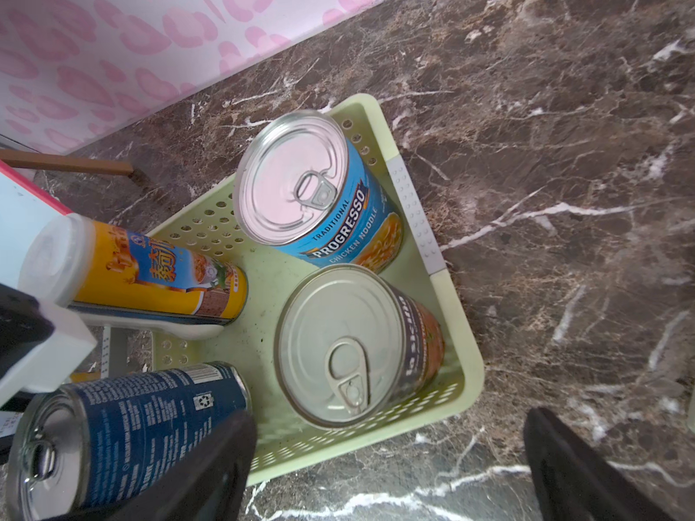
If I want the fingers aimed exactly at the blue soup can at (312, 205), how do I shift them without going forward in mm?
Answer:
left by 45 millimeters; up by 38 millimeters
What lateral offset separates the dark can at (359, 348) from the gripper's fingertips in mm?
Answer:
left by 14 millimeters
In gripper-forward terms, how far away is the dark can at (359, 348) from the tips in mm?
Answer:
around 47 millimeters
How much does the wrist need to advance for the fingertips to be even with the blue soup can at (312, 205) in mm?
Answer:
around 105 millimeters
